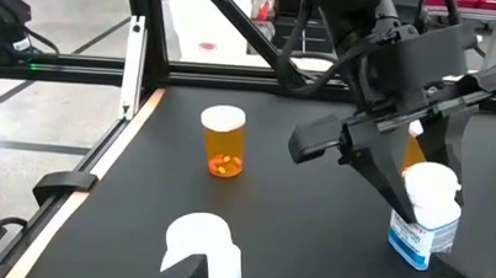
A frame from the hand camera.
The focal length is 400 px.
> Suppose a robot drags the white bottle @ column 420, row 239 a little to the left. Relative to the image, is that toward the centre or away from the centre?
toward the centre
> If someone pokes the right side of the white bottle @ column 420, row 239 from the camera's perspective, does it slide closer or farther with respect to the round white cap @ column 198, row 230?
closer
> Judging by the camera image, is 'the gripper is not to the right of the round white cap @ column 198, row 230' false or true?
false
